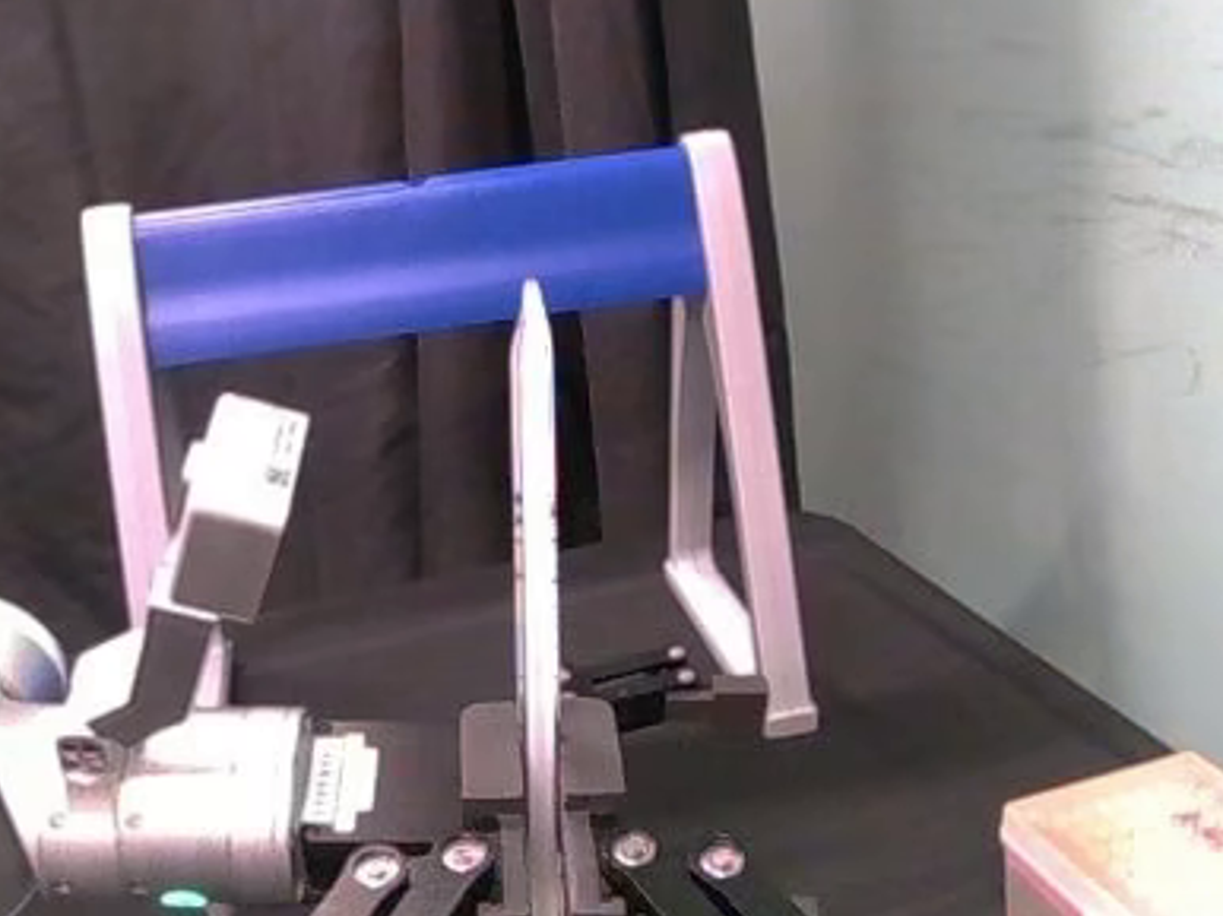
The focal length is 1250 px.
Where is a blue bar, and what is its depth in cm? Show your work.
Pixel: (426, 255)
Edge pixels: (144, 292), (694, 219)
Span in pixels = √((694 - 144)² + (292 - 219)²) = 555 px
True span ≈ 25.5 cm
Distance = focal length · true span / span in pixels = 1250 · 25.5 / 555 = 57.4 cm
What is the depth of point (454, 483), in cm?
114.0
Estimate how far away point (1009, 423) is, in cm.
107.2
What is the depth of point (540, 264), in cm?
57.7
